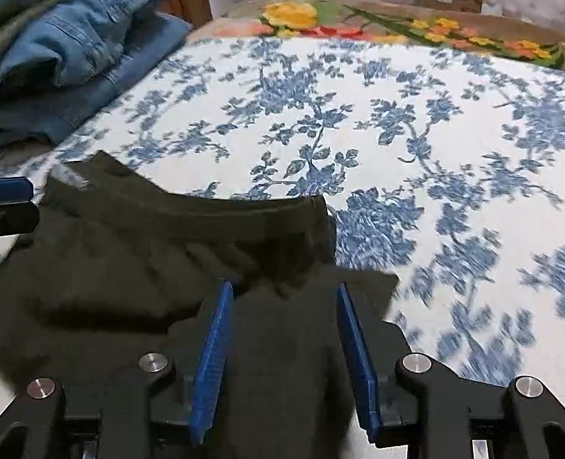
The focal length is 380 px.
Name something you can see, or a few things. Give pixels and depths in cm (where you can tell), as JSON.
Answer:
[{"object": "pants", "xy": [139, 261]}, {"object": "flowered blanket", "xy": [442, 26], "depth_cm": 104.7}]

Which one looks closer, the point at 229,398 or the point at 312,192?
the point at 229,398

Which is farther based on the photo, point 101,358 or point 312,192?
point 312,192

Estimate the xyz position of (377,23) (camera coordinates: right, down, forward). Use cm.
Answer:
(31.5, -67.1, 110.6)

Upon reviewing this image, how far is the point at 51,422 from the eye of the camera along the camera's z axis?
0.191ft

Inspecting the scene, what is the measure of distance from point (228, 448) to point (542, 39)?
1.408m

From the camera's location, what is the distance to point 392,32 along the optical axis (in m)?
1.048

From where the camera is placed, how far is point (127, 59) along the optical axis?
36.5 centimetres

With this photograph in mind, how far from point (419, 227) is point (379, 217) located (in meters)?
0.024

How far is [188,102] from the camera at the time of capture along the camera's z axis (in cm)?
33.3

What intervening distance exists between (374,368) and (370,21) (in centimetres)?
128.4

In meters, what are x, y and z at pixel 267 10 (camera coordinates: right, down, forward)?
(-0.055, -0.797, 1.243)

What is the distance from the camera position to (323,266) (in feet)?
0.597

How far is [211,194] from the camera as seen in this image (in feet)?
0.800

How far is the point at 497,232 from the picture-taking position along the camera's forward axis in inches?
7.56

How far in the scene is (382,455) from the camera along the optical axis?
0.130 meters

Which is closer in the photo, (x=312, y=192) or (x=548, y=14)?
(x=312, y=192)

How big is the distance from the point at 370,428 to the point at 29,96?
39.5cm
